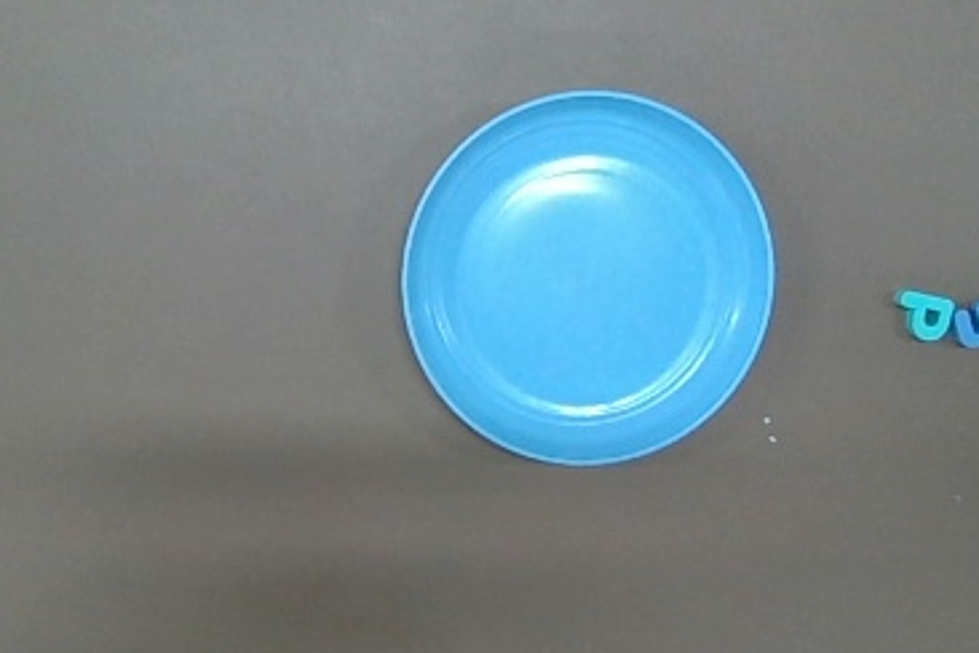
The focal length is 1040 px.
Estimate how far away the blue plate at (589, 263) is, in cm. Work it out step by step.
Real size: about 19.7 cm
Edge pixels: (587, 92), (587, 464)
Apparent size = 464 - 92 = 372 px
Distance from the camera = focal length * real size / apparent size = 1040 * 19.7 / 372 = 55.1 cm
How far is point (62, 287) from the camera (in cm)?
56.0
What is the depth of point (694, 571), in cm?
60.0
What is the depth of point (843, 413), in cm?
58.9
